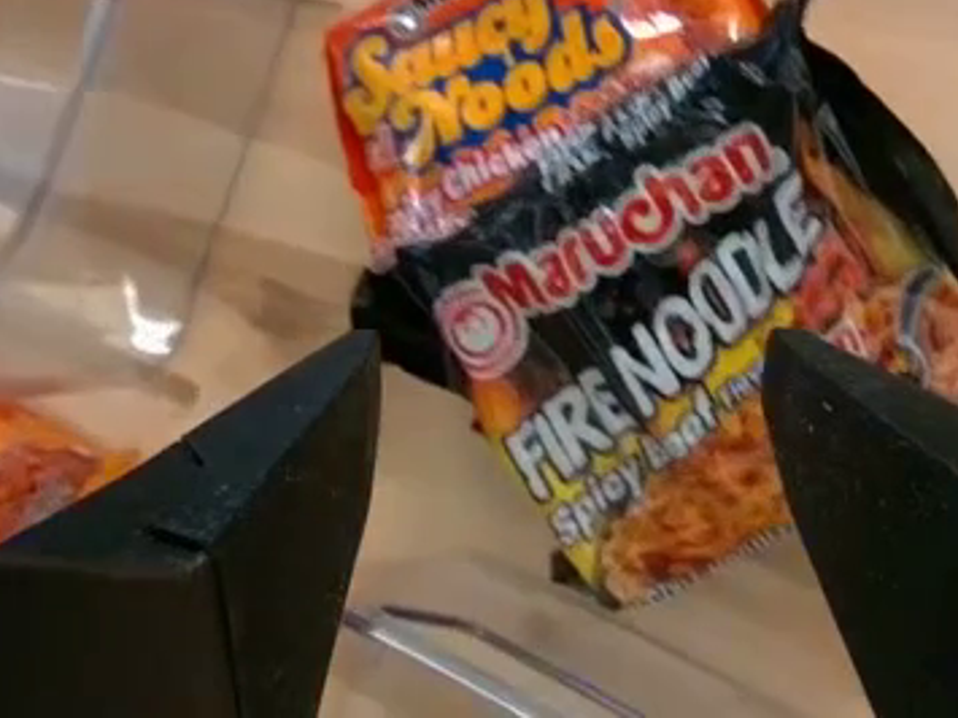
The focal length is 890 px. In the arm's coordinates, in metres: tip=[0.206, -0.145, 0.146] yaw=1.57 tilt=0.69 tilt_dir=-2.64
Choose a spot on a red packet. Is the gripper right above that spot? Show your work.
Red packet: at (516, 44)
Where the gripper would land: (722, 410)
Error right in the image ≈ -0.053 m
Error up in the image ≈ 0.104 m
Image right, in the arm's axes = (cos(yaw), sin(yaw)) = (cos(1.57), sin(1.57)) = (0.001, 1.000)
Image up, in the arm's axes = (-sin(yaw), cos(yaw)) = (-1.000, 0.001)
Move = error right * image right + error up * image up = -0.053 * (0.001, 1.000) + 0.104 * (-1.000, 0.001) = (-0.104, -0.053) m
New position = tip + move = (0.206, -0.145) + (-0.104, -0.053) = (0.102, -0.198) m
Distance to move = sqrt((-0.104)^2 + (-0.053)^2) = 0.117 m
Lined up (within 0.02 m)? 0.117 >= 0.02, so no
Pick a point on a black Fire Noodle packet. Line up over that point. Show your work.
Black Fire Noodle packet: at (735, 341)
Where the gripper would land: (722, 410)
Error right in the image ≈ 0.005 m
Error up in the image ≈ 0.016 m
Image right, in the arm's axes = (cos(yaw), sin(yaw)) = (cos(1.57), sin(1.57)) = (0.001, 1.000)
Image up, in the arm's axes = (-sin(yaw), cos(yaw)) = (-1.000, 0.001)
Move = error right * image right + error up * image up = 0.005 * (0.001, 1.000) + 0.016 * (-1.000, 0.001) = (-0.016, 0.005) m
New position = tip + move = (0.206, -0.145) + (-0.016, 0.005) = (0.190, -0.140) m
Distance to move = sqrt((-0.016)^2 + 0.005^2) = 0.017 m
Lined up before moving (within 0.02 m)? 0.017 < 0.02, so yes
